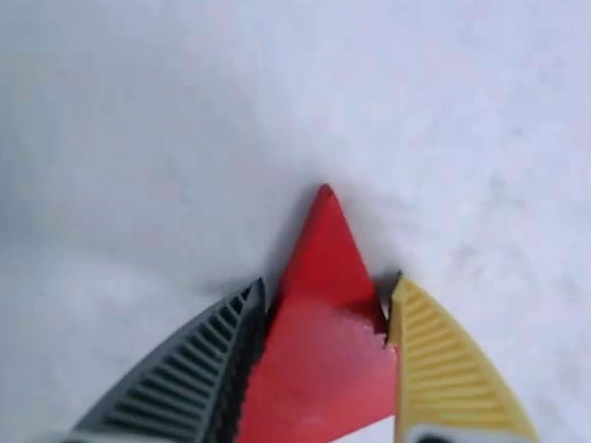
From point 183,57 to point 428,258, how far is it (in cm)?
7.4

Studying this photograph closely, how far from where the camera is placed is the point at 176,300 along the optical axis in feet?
0.390

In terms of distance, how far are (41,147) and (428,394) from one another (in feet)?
0.318

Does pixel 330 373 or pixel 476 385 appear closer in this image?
pixel 476 385

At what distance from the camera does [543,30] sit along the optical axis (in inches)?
3.71

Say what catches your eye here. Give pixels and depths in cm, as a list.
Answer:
- red triangle [319,359]: 12.4 cm

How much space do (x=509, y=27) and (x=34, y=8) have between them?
0.096 metres

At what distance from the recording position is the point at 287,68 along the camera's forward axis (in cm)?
9.7

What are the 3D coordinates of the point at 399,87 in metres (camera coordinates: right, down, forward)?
(0.022, -0.029, 0.099)

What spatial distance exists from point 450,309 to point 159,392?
75 millimetres

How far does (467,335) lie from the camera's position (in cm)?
10.0

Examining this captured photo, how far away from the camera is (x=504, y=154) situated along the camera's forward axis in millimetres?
105

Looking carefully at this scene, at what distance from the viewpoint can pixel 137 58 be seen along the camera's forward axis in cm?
9.5

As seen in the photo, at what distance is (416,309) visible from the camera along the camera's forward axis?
108 mm

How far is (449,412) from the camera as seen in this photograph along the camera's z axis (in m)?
0.085

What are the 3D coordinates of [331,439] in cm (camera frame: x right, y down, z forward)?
(1.0, 6.4, 13.7)

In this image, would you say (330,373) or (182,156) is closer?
(182,156)
